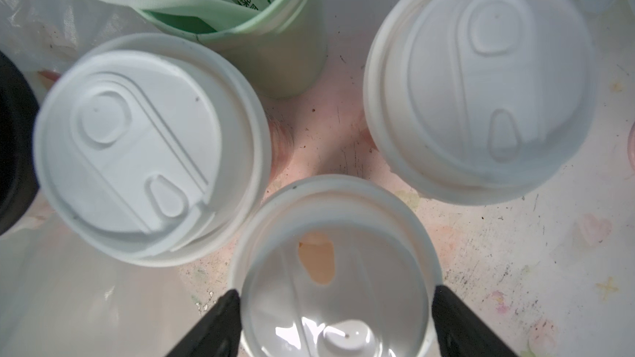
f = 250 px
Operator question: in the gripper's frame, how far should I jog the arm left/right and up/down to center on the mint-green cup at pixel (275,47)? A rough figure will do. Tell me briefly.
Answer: You'd move 3 cm to the left and 8 cm up.
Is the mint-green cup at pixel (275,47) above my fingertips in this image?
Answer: Yes.
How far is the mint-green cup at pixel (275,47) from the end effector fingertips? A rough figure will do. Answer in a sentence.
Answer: The distance separating the mint-green cup at pixel (275,47) from the fingertips is 12 cm.
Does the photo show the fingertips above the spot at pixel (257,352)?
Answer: Yes.
